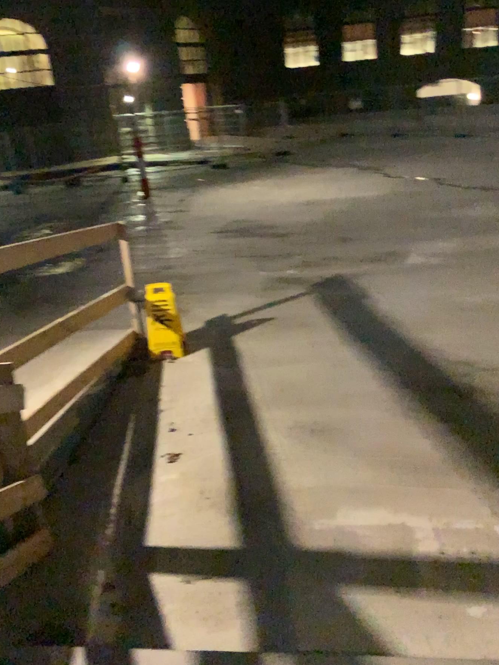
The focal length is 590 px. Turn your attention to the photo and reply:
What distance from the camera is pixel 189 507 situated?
10.8ft

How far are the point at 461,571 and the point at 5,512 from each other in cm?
209

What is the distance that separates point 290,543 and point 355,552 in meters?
0.32

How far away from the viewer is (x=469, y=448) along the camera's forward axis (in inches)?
138

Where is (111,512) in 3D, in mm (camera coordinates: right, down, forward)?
(-763, 996, 3310)

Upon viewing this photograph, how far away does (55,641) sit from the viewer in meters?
2.48

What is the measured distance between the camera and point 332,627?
8.04ft

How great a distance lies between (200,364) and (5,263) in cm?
195

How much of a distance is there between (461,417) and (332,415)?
0.81 meters

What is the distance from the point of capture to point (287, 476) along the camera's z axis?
3.46 metres

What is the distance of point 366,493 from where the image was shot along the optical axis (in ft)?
10.6

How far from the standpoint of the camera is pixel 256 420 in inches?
159

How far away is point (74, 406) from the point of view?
399cm

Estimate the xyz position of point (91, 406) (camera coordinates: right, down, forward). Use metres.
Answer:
(-1.12, 0.53, 4.24)

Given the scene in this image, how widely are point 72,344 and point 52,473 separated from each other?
5.20ft

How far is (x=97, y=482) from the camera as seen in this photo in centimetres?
356

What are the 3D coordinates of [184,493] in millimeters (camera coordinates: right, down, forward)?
(-373, 917, 3417)

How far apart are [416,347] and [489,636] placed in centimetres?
264
